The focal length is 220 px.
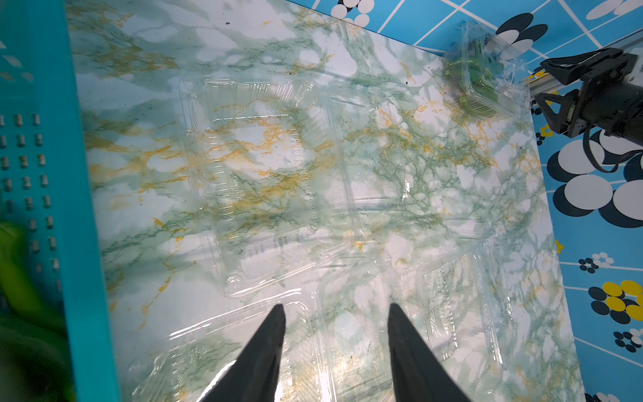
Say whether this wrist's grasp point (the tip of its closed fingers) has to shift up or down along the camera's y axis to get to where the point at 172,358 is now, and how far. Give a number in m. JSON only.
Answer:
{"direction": "down", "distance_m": 0.086}

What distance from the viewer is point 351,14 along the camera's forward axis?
1.098 ft

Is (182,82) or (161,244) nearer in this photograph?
(161,244)

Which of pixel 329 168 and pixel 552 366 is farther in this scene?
pixel 552 366

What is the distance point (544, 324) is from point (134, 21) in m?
0.805

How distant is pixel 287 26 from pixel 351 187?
214 millimetres

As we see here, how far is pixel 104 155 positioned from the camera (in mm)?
194

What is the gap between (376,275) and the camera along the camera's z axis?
0.300m

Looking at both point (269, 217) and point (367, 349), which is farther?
point (367, 349)

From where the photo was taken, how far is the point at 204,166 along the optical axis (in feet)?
0.743

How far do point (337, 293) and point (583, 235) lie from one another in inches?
25.90

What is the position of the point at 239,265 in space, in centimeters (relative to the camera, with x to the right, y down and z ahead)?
(-9.2, 7.1, 22.8)

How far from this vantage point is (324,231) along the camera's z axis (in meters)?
0.275

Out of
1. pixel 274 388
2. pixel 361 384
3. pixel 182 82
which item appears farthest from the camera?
pixel 361 384

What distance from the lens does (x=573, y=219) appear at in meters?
0.555

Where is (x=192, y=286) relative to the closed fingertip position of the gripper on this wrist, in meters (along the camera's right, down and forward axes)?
(-0.128, 0.033, 0.113)

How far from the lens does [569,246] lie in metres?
0.561

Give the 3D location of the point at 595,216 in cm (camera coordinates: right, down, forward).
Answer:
(61.8, 5.9, 52.2)

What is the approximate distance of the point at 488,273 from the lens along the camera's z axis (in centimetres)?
40.8

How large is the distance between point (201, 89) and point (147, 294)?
0.622ft

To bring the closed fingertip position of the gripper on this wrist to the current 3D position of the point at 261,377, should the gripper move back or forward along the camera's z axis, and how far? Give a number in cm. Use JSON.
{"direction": "back", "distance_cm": 2.7}

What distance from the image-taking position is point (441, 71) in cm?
43.3

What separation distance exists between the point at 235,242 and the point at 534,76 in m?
0.753

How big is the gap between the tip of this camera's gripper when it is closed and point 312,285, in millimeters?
173

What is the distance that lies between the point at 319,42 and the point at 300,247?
262 mm

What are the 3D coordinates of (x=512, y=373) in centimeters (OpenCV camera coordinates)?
(32.5, 30.6, 40.0)

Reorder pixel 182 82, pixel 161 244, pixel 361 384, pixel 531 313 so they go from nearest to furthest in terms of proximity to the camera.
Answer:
1. pixel 161 244
2. pixel 182 82
3. pixel 361 384
4. pixel 531 313
